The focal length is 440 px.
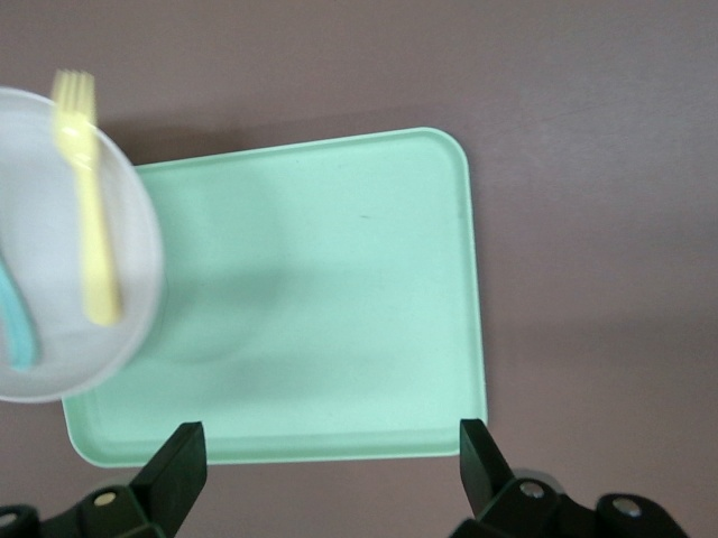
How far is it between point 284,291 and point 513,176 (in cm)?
20.1

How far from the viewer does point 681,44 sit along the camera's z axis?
0.986ft

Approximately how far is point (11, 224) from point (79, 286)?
70 millimetres

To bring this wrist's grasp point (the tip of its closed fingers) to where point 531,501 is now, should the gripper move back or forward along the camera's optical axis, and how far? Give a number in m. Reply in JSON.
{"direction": "back", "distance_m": 0.064}

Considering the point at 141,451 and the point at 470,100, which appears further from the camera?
the point at 141,451

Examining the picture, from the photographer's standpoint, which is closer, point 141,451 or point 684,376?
point 684,376

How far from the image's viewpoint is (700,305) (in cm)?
32.3

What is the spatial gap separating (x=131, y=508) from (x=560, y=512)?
99mm

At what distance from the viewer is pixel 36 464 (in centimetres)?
40.7

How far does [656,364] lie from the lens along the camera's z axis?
0.334m

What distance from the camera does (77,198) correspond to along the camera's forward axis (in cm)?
33.2

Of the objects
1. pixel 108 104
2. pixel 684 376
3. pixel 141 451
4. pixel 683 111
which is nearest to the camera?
pixel 683 111

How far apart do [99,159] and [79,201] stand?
42 mm

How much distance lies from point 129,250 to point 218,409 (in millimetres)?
154

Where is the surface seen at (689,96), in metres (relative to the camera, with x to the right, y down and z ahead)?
(0.232, -0.123, 0.305)

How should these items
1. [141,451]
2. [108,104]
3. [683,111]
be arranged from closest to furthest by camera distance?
[683,111] → [108,104] → [141,451]

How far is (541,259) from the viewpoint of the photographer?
1.091 ft

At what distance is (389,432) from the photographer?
0.363 metres

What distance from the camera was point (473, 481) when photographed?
5.08 inches

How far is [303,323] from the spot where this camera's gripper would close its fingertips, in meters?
0.200

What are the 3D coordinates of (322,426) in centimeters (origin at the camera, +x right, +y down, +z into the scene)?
(-3.4, 13.3, 37.0)

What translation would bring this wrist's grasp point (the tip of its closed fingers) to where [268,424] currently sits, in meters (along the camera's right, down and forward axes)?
(-0.070, 0.074, 0.212)

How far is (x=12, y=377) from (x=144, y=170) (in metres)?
0.189

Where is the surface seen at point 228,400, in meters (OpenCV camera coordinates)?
(-0.116, 0.113, 0.376)

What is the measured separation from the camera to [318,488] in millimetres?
383

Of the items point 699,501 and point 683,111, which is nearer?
point 683,111

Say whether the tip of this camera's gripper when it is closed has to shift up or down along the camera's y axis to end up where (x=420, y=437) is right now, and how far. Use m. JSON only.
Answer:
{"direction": "down", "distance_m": 0.079}
